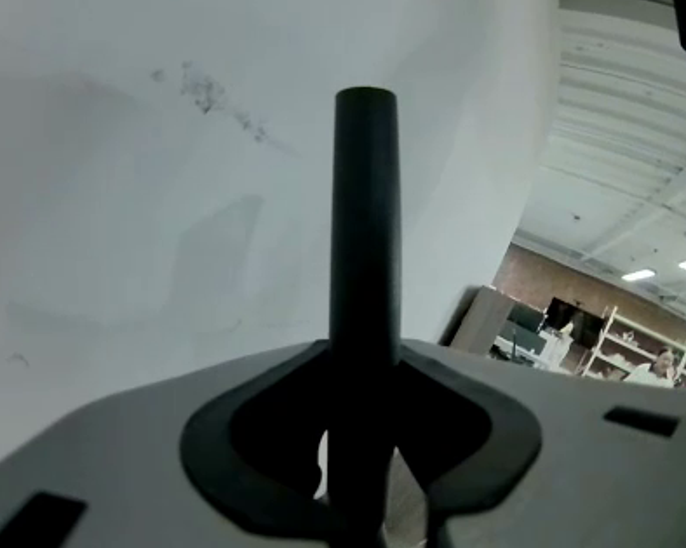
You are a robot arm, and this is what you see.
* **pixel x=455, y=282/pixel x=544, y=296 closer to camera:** pixel x=455, y=282
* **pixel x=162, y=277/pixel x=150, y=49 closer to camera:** pixel x=150, y=49
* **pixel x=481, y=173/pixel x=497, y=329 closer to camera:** pixel x=481, y=173
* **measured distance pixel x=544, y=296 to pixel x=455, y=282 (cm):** 659.5
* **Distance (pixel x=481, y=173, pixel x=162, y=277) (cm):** 62.3
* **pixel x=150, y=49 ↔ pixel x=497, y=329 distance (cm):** 107.3
